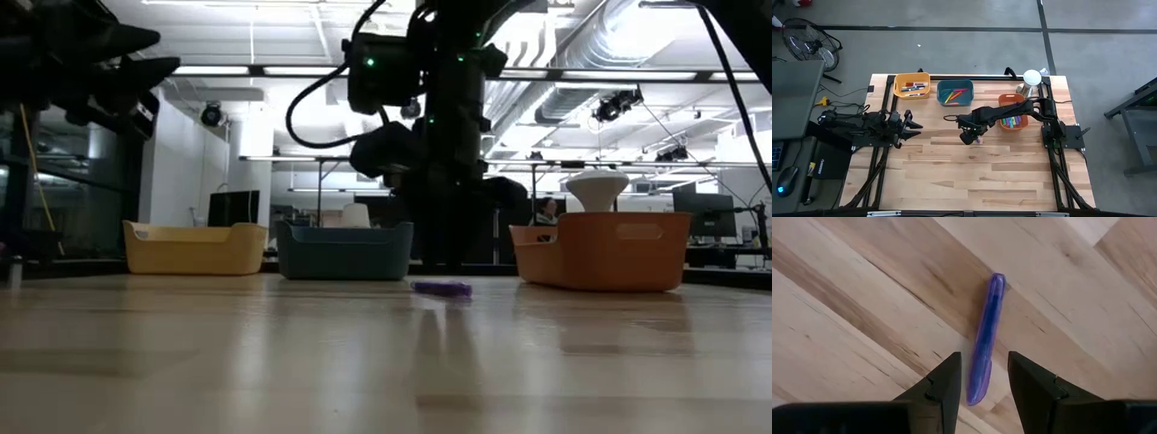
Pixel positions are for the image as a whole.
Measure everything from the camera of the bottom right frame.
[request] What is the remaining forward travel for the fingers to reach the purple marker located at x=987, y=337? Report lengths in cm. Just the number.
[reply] 1.7
